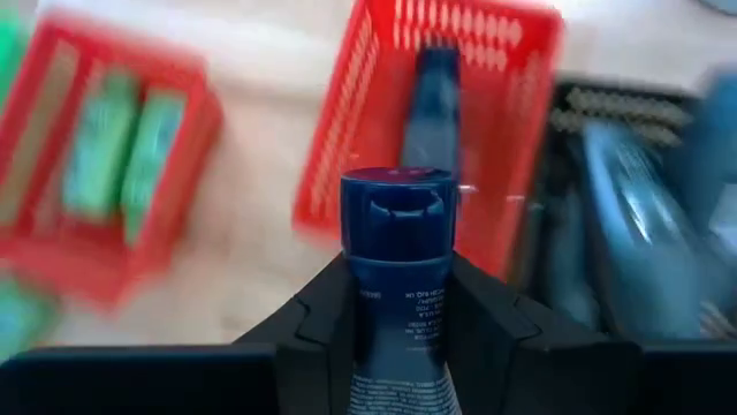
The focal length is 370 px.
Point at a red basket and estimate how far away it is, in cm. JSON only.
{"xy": [75, 258], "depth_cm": 24.3}
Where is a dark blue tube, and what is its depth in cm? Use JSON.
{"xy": [397, 201], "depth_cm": 7.7}
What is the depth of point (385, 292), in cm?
8.1
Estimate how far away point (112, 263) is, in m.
0.251
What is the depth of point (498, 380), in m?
0.065
